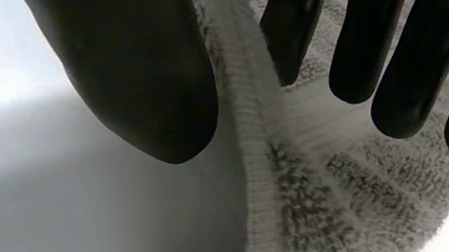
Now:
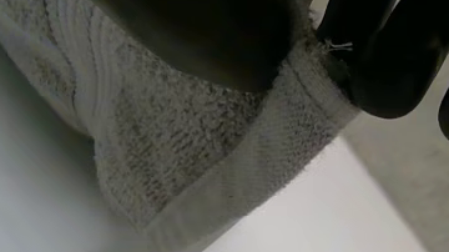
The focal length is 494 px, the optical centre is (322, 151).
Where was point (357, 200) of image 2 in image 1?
out of view
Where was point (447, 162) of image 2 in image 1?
out of view
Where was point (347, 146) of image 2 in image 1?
out of view
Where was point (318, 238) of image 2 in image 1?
out of view
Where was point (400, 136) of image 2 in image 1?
out of view
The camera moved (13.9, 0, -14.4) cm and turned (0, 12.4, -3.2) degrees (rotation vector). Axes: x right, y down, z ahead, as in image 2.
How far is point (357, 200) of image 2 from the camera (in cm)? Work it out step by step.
In image 1: out of view, so can't triangulate
Depth by eye ≈ 68.2 cm
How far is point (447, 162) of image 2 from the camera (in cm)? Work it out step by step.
In image 1: out of view, so can't triangulate
Depth by eye ≈ 72.9 cm
